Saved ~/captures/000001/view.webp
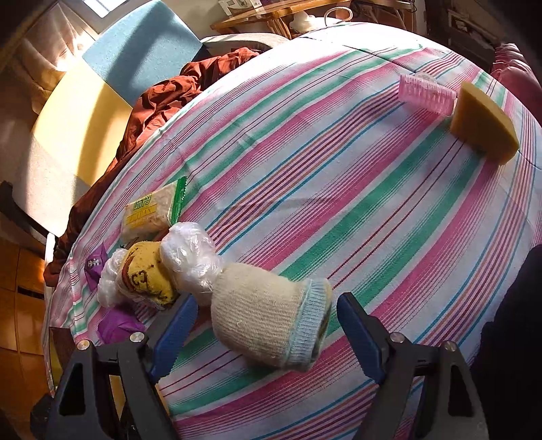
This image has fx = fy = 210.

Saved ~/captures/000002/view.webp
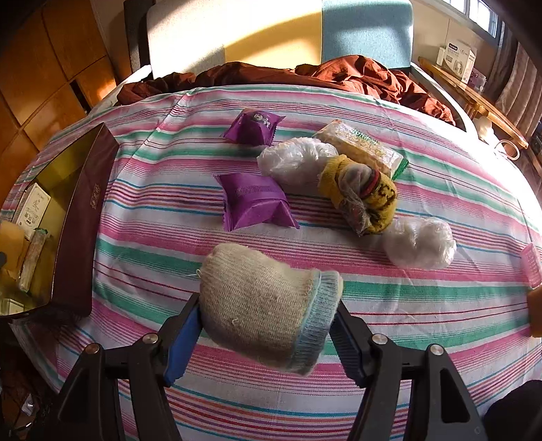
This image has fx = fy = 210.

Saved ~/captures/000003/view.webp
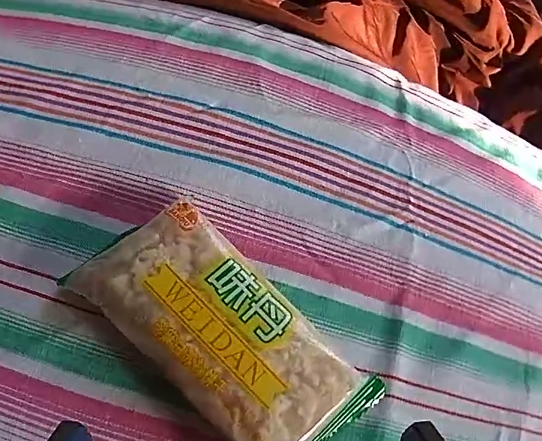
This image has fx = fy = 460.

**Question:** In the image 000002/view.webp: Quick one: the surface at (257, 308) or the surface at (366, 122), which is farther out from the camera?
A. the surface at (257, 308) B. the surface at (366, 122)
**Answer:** B

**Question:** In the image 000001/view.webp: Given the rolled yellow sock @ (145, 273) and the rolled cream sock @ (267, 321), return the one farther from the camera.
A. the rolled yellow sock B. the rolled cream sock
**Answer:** A

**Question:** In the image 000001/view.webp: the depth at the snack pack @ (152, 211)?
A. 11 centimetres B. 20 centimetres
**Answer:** B

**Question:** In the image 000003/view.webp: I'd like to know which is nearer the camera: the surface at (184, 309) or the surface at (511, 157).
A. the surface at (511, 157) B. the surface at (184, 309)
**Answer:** B

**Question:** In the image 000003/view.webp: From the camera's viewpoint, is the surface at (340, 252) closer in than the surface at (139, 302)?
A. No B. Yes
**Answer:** A

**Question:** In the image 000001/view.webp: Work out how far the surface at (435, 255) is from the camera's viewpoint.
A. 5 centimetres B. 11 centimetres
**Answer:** B

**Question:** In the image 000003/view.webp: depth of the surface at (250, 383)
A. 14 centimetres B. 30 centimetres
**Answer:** A

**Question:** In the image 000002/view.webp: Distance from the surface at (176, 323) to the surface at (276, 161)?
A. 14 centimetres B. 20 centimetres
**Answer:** A

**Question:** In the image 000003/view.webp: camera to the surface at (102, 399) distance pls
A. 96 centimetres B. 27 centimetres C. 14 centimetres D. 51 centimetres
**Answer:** C

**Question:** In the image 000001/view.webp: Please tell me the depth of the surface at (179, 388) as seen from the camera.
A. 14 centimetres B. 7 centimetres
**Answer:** A

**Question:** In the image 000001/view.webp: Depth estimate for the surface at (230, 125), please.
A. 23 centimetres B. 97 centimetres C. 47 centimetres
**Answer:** A

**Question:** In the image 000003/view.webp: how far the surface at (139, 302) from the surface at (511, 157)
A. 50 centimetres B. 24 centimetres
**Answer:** B

